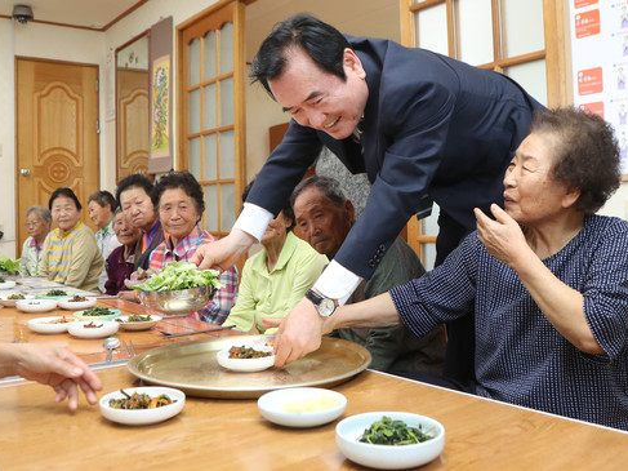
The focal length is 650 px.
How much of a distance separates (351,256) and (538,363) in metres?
0.43

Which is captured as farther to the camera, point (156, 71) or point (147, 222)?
point (156, 71)

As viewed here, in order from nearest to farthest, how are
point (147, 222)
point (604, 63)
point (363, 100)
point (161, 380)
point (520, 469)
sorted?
point (520, 469) → point (161, 380) → point (363, 100) → point (604, 63) → point (147, 222)

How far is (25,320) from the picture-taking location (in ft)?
6.91

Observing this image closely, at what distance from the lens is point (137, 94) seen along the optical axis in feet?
20.3

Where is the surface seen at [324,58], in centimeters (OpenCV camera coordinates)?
(2, -38, 140)

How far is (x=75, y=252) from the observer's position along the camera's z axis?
14.1ft

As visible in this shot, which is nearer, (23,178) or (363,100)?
(363,100)

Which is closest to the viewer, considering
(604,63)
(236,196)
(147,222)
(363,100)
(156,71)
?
(363,100)

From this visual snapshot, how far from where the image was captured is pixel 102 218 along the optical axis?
4878 mm

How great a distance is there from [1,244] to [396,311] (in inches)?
231

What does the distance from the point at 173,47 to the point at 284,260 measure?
3.61m

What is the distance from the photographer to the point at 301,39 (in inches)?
54.9

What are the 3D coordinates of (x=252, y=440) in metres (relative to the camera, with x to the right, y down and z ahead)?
(-0.09, 0.29, 0.90)

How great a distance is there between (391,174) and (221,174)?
145 inches

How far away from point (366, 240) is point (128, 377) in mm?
556

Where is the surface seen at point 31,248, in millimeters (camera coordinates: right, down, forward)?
(-2179, 99, 5008)

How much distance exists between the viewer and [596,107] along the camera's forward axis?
7.59ft

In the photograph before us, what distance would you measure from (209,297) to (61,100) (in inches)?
229

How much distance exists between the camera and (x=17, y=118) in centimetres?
647

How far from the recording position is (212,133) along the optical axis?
502 cm

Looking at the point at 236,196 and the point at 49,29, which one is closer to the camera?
the point at 236,196

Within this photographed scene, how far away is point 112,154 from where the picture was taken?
21.9 feet
